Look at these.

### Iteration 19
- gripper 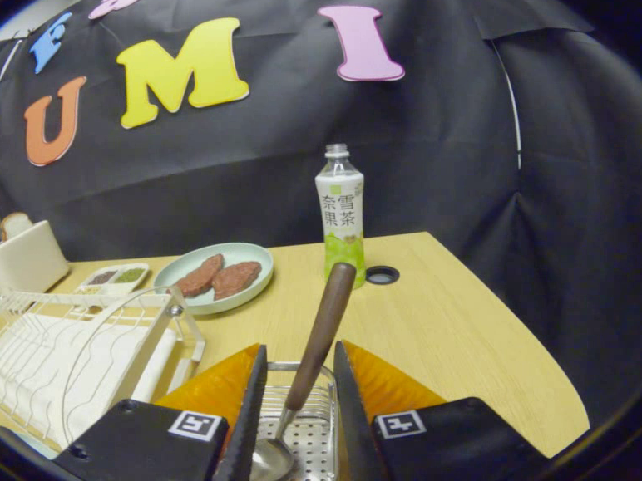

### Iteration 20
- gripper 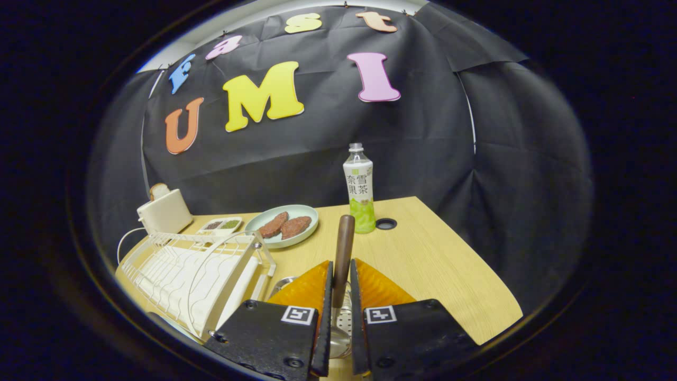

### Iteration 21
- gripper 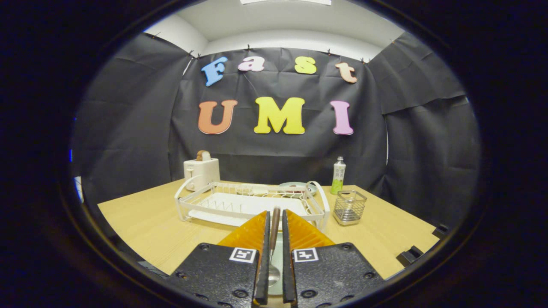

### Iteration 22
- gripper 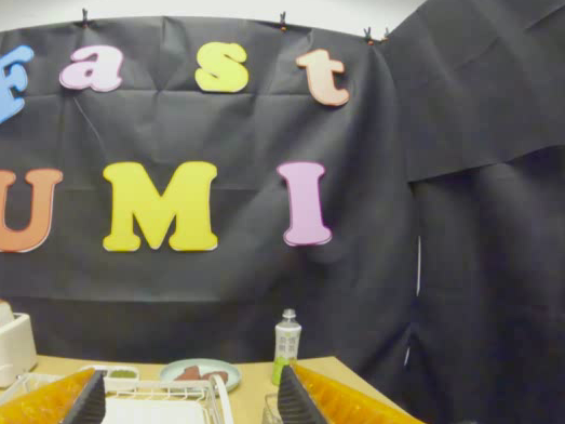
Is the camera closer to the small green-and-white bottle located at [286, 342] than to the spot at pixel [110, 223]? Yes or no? yes
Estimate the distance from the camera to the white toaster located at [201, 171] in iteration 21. about 551 mm
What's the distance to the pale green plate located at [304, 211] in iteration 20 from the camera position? about 497 mm
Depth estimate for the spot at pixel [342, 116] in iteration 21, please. about 908 mm
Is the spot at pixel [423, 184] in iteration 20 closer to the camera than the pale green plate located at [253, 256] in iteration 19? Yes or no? no
